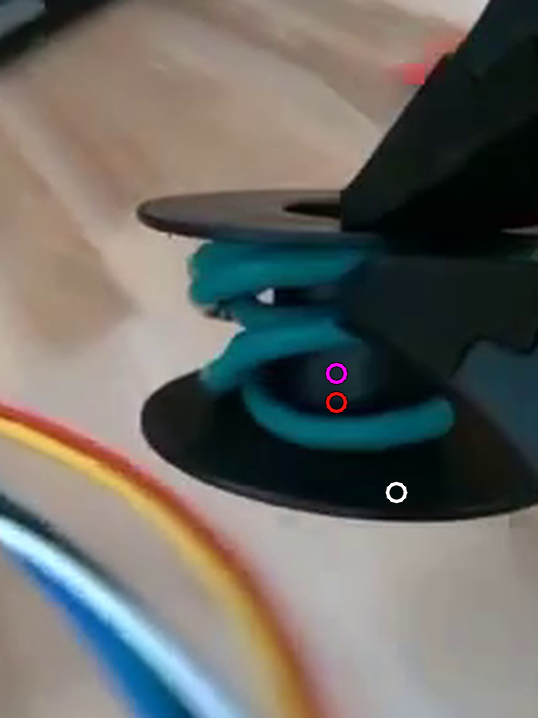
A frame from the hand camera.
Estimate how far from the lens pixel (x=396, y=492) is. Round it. Around 11 cm
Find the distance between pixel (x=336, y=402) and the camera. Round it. Around 12 cm
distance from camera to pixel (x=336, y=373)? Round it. Around 11 cm
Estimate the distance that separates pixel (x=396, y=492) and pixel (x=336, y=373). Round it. Around 2 cm
